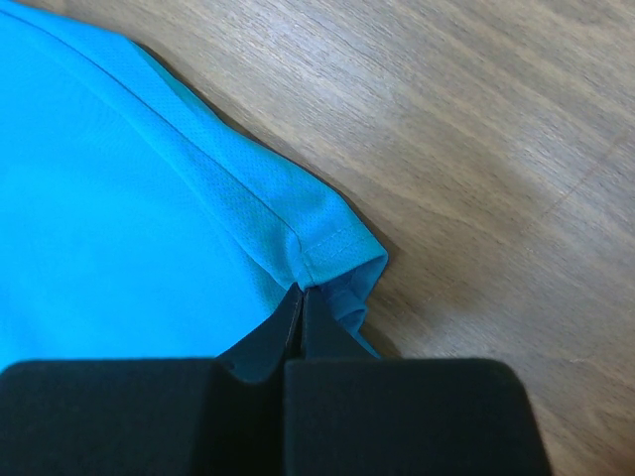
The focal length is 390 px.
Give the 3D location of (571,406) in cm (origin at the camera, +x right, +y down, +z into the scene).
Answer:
(9.5, 6.3, 14.6)

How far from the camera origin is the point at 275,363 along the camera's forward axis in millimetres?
76

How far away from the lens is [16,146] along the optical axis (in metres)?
0.195

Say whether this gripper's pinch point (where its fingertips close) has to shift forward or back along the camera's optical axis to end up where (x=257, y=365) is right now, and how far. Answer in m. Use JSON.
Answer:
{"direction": "back", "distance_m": 0.074}

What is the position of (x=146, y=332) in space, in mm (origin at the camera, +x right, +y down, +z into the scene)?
(-91, 48, 202)

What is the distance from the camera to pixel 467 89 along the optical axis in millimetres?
131

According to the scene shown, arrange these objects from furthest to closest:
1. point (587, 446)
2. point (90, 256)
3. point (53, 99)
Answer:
point (90, 256)
point (53, 99)
point (587, 446)

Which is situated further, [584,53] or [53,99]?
[53,99]

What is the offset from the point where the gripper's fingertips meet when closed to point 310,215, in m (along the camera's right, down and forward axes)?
(0.002, -0.029, 0.002)

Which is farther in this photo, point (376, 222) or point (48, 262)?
point (48, 262)

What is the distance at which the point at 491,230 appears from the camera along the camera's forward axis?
0.140 meters

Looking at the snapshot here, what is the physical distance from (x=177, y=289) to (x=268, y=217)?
0.220ft

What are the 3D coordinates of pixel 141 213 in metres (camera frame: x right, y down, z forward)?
(-0.084, -0.012, 0.182)

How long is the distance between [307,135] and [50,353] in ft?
0.666

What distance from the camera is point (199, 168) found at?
0.517ft

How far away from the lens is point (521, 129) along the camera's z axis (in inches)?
5.08

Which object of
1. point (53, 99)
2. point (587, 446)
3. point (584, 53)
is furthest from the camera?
point (53, 99)

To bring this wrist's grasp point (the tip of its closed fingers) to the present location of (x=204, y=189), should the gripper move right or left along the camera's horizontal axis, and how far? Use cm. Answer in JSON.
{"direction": "left", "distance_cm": 4.1}

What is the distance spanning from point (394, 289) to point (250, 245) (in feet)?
0.198

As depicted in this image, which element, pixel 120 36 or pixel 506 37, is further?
pixel 120 36

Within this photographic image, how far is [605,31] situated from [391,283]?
4.19 inches

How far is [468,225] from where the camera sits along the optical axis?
0.465 ft

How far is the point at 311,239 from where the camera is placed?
152mm

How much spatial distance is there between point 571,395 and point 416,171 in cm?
10.2

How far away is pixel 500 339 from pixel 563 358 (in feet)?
0.073

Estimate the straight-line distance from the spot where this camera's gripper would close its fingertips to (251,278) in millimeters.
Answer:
31

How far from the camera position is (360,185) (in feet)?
0.493
